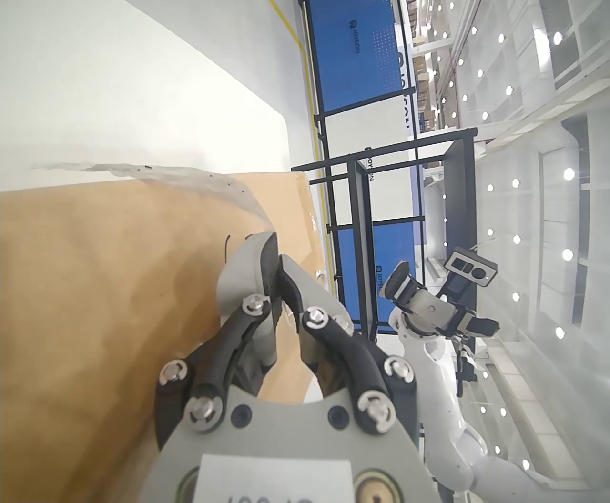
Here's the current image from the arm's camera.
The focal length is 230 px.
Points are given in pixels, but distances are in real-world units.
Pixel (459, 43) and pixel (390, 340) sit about 5.1 m from each other.
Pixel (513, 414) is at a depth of 3.5 m.
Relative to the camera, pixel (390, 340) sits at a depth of 3.0 m.
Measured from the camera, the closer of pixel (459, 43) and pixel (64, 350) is pixel (64, 350).
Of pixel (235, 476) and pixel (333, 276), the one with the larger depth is pixel (333, 276).
